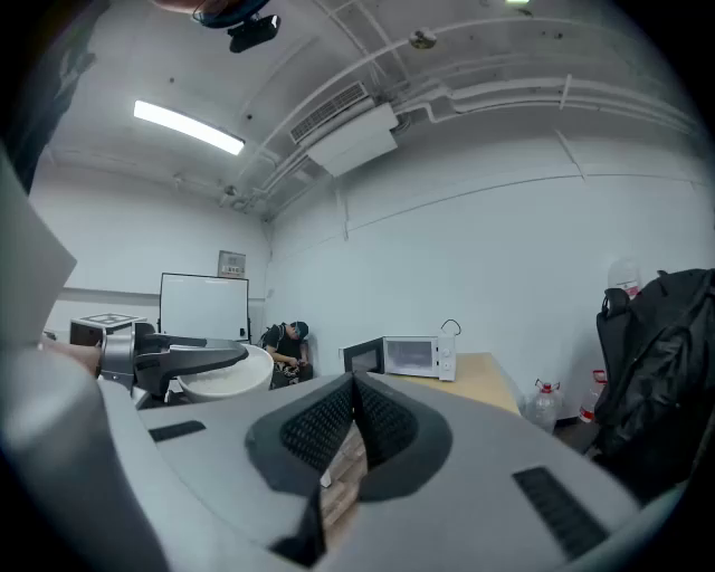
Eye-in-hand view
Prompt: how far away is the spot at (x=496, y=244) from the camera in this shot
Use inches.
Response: approx. 42.9 inches

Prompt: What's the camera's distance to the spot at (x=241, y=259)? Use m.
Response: approx. 2.360 metres

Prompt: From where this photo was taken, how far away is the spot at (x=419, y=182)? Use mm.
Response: approx. 1471 millimetres

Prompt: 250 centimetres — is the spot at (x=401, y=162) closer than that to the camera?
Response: yes

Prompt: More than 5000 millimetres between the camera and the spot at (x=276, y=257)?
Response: no

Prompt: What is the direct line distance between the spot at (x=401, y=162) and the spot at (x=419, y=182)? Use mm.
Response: approx. 384 millimetres

